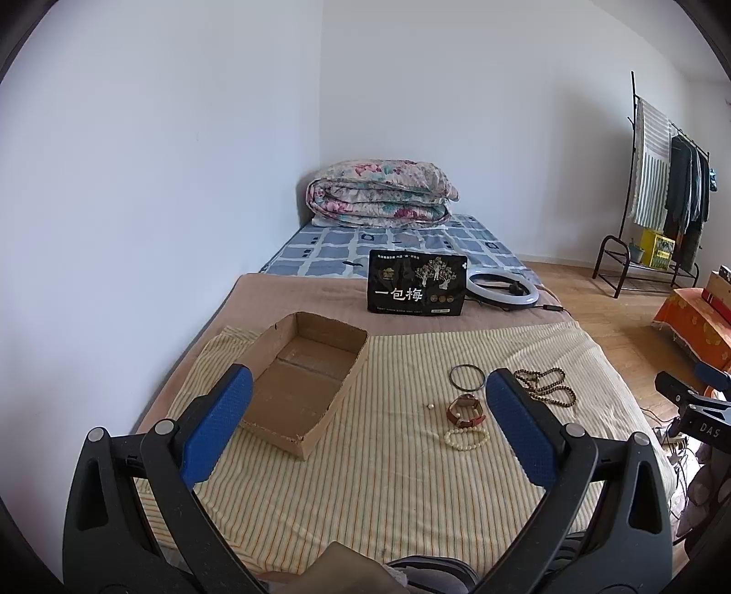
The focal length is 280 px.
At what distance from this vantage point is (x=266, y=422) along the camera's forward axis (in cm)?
37.8

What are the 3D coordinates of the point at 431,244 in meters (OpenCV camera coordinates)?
(0.281, -0.189, 1.182)

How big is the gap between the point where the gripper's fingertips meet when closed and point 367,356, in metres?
0.409

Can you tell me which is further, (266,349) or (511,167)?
(511,167)

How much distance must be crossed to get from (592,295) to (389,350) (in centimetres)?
171.6

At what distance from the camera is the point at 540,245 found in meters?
1.838

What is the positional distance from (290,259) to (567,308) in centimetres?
148.9

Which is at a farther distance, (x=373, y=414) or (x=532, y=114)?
(x=532, y=114)

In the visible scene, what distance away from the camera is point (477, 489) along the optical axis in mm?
287

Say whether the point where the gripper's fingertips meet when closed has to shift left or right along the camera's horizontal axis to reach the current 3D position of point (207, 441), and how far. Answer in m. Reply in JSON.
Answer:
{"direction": "left", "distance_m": 0.052}

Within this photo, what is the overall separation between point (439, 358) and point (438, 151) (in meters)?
1.504

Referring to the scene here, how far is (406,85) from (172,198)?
157.9 cm

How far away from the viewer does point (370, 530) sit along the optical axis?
9.66 inches

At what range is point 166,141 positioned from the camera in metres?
0.388

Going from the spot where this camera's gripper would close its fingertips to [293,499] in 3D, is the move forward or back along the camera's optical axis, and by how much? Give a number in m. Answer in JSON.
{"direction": "forward", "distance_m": 0.148}

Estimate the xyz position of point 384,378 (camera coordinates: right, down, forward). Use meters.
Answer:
(0.032, 0.160, 0.483)

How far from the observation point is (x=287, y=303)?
69.6 cm

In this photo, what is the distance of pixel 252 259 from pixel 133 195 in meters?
0.533

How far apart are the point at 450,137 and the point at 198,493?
1945mm

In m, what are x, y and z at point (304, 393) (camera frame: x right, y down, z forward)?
(-0.103, 0.176, 0.439)

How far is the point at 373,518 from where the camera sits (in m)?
0.262

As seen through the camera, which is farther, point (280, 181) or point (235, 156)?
point (280, 181)

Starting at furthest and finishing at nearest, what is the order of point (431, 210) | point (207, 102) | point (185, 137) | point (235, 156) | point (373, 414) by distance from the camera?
point (431, 210), point (235, 156), point (207, 102), point (185, 137), point (373, 414)

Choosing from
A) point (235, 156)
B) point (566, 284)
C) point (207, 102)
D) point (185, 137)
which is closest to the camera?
point (185, 137)

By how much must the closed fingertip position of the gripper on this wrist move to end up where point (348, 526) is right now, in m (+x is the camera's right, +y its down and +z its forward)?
(-0.022, 0.254, 0.120)

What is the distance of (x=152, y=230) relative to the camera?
1.330 feet

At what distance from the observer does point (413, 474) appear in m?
0.320
